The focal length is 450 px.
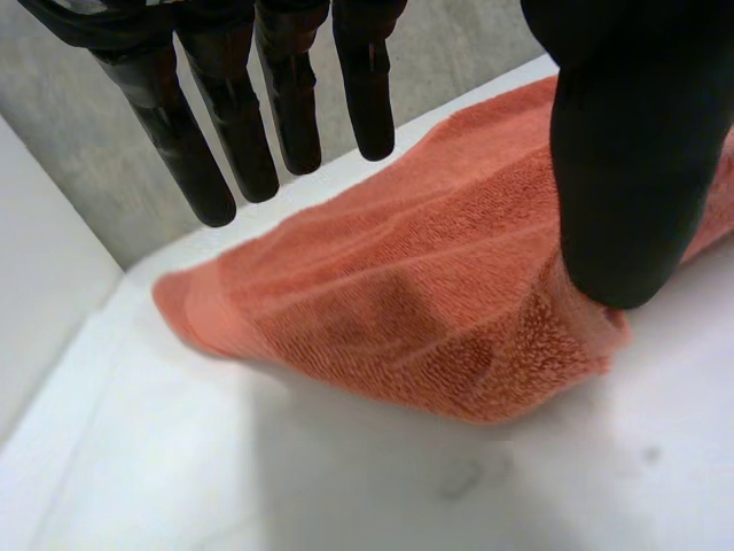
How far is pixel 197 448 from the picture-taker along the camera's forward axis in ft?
0.713

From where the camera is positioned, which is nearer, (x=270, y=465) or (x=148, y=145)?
(x=270, y=465)

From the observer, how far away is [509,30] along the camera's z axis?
0.661 meters

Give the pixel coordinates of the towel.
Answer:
[436,299]

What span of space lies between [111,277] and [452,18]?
587mm

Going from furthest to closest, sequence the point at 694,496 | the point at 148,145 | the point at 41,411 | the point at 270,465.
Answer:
the point at 148,145
the point at 41,411
the point at 270,465
the point at 694,496

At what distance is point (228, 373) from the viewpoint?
0.265m

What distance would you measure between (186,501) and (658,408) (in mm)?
184

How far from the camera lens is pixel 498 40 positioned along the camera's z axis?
2.175ft

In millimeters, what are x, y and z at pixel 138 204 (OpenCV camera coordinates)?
(-317, -103, 617)

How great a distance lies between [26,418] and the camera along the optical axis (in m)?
0.334

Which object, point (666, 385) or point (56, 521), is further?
point (56, 521)

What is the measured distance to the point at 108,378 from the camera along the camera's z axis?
32.8cm

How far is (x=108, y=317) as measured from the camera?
45.9 cm

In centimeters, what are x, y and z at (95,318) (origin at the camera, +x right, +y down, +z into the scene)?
(-29.0, 4.2, 47.6)

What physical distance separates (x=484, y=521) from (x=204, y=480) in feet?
0.411

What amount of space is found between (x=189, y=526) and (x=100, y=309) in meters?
0.402

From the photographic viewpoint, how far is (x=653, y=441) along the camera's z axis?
0.132 metres
